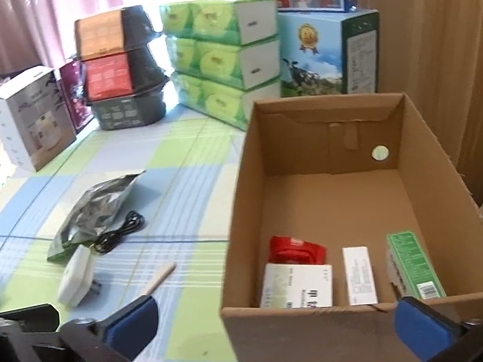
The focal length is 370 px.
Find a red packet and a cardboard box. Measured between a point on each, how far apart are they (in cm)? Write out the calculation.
Red packet: pixel (298, 250), depth ~ 41.7 cm
Cardboard box: pixel (356, 333), depth ~ 24.5 cm
Offset in the image plane ~ 5.3 cm
Depth offset = 41.7 - 24.5 = 17.2 cm
Total distance = sqrt(offset in the image plane**2 + depth offset**2) = sqrt(5.3**2 + 17.2**2) = 18.0 cm
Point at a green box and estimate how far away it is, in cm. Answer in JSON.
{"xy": [415, 272], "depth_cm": 33.2}
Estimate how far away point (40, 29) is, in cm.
133.6
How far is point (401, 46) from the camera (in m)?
0.718
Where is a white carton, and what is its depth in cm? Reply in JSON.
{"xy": [298, 287], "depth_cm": 37.2}
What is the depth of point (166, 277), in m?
0.434
